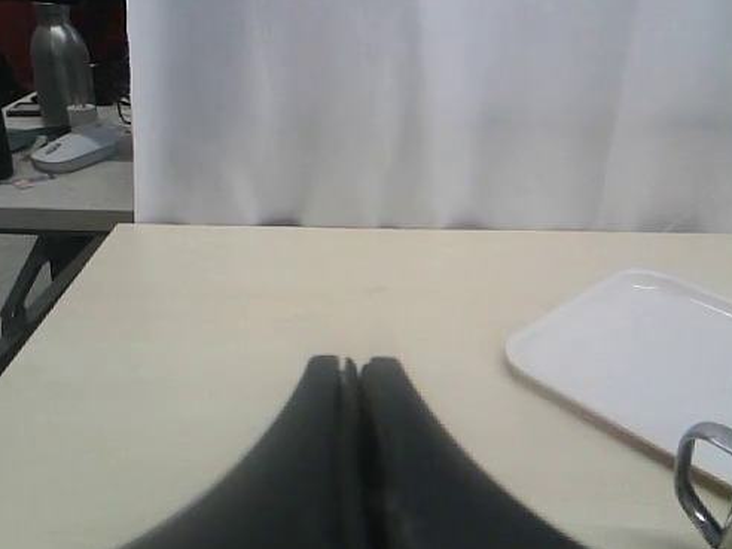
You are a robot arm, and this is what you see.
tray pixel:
(682, 356)
